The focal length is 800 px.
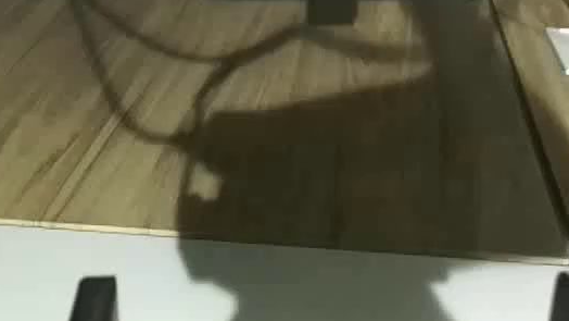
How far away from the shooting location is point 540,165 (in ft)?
2.58

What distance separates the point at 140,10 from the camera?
4.054ft

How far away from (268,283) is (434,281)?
129 mm

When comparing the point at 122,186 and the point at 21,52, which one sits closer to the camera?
the point at 122,186

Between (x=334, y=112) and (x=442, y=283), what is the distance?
312 millimetres

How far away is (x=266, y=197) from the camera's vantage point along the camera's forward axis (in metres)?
0.74

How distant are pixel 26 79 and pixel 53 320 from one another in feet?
1.62

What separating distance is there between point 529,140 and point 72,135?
475mm

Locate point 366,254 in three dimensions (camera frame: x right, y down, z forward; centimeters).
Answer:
(6.6, 7.7, 66.2)

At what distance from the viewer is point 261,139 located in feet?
2.75

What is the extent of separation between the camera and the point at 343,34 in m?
1.11

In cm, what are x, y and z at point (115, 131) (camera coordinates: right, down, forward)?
(-18.6, -3.2, 86.6)

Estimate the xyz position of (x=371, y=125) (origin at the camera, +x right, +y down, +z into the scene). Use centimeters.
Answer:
(9.0, -3.6, 86.5)

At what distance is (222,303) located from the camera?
608mm

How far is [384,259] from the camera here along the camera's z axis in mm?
656

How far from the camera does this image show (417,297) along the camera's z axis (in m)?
0.61

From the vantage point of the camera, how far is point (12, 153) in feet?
2.68

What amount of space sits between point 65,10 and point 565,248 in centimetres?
87.3

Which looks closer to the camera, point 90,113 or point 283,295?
point 283,295

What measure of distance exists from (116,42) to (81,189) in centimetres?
41.0
